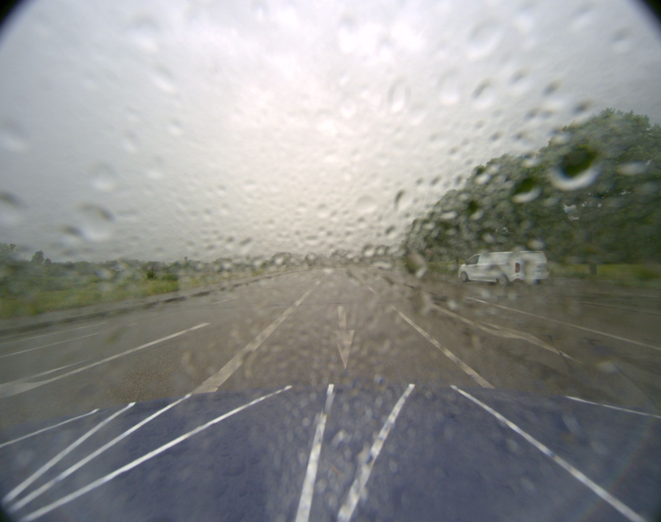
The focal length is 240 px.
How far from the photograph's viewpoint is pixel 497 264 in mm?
13227

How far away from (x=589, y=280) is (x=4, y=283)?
5622cm

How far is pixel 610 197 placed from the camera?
562 inches

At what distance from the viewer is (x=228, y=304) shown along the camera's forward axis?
35.0 feet

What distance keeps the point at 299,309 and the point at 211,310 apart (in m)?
3.61

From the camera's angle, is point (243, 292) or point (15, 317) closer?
point (15, 317)

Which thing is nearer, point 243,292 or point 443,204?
point 243,292

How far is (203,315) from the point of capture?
8.43 m

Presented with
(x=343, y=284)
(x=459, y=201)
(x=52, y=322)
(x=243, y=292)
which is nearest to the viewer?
(x=52, y=322)

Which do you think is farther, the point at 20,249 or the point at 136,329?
the point at 20,249

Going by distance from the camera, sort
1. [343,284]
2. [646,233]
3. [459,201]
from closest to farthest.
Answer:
[343,284] → [459,201] → [646,233]

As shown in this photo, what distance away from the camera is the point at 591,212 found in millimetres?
16431

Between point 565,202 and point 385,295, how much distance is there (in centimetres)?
1435

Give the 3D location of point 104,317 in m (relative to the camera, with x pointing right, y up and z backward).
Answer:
(-8.65, -2.15, -9.12)

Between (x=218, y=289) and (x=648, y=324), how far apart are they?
61.4ft

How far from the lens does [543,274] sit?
1101cm

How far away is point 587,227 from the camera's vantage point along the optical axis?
16997mm

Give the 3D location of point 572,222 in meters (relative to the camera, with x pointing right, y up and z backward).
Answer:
(17.23, 2.74, -16.94)

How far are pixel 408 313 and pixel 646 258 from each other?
54.4 metres

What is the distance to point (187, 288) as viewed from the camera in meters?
16.8

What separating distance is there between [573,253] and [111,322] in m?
69.4

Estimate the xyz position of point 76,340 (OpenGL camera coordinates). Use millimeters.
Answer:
(-6601, -2077, -6178)

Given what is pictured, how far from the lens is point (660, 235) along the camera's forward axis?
3526 centimetres
